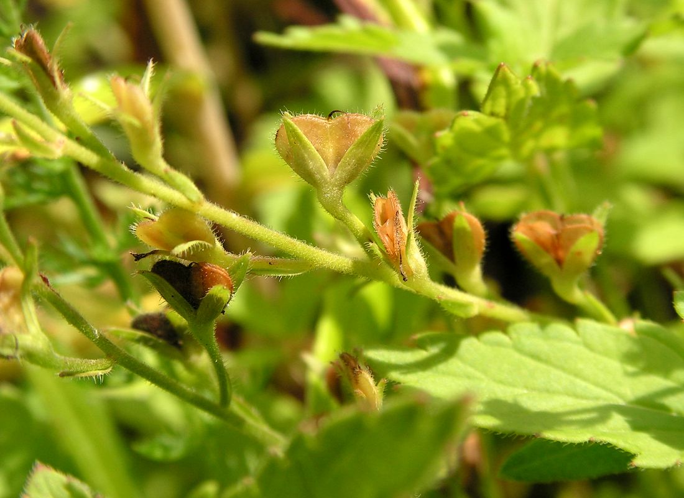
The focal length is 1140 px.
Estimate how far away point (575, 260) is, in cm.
5.4
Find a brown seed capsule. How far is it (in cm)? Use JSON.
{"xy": [392, 231], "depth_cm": 4.9}
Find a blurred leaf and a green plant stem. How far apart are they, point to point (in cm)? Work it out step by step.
Blurred leaf: pixel (375, 42), depth ≈ 6.7 cm
Green plant stem: pixel (162, 379), depth ≈ 5.0 cm
Gap in the image plane ≈ 2.0 cm
Depth gap = 6.7 - 5.0 = 1.7 cm
Total distance = √(gap in the image plane² + depth gap²) = √(2.0² + 1.7²) = 2.6 cm
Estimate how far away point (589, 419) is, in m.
0.051
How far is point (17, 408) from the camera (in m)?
0.078
